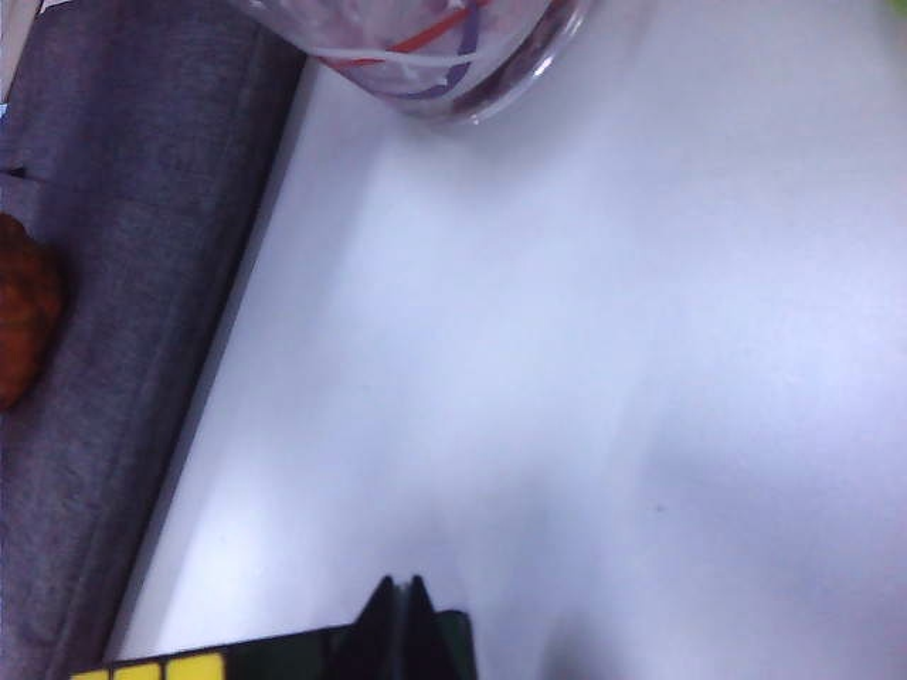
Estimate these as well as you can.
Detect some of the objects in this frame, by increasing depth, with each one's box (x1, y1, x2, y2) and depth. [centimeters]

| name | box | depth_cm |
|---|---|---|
| clear plastic cup | [231, 0, 594, 120] | 15.2 |
| gray fabric sofa | [0, 0, 303, 680] | 26.1 |
| brown object | [0, 212, 62, 411] | 26.2 |

